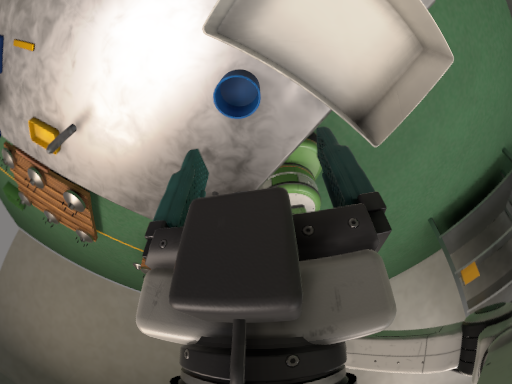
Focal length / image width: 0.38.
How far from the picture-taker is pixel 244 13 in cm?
20.8

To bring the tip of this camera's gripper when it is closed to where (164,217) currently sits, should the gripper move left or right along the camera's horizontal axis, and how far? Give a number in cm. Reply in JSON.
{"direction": "left", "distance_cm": 5.4}

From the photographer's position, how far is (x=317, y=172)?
47.84 inches

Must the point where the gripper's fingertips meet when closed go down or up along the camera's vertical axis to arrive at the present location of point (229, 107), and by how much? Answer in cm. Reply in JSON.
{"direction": "up", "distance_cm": 11.2}

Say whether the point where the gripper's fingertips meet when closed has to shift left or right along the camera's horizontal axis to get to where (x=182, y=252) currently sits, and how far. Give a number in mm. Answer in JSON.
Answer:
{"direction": "left", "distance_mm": 21}

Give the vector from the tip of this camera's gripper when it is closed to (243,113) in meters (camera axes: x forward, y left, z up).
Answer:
(0.144, 0.023, 0.094)

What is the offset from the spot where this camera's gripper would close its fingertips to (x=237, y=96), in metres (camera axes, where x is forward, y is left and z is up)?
(0.158, 0.035, 0.134)

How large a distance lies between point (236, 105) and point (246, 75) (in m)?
0.078

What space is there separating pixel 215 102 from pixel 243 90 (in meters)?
0.065

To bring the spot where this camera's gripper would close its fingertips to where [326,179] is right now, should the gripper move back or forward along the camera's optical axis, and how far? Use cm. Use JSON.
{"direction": "back", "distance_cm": 2.5}

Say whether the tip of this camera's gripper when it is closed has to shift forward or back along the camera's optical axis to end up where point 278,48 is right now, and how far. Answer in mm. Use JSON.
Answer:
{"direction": "forward", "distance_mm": 97}

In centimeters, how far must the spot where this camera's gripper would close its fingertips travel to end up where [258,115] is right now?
21.8

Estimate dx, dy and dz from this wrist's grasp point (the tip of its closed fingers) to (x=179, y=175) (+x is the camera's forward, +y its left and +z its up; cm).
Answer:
(-2.8, 5.5, -2.2)

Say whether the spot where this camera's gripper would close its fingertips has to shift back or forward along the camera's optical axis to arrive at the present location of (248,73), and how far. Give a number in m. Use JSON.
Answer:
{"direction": "forward", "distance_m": 0.114}

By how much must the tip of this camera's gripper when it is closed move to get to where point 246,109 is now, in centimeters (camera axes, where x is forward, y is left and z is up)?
(15.3, 1.8, 10.6)

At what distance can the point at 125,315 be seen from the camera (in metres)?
4.271

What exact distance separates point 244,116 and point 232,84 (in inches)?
2.73

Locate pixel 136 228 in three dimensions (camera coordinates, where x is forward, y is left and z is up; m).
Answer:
(2.179, 1.558, -0.476)

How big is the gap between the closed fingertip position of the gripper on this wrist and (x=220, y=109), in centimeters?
17.0

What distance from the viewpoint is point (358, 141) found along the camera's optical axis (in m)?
1.321
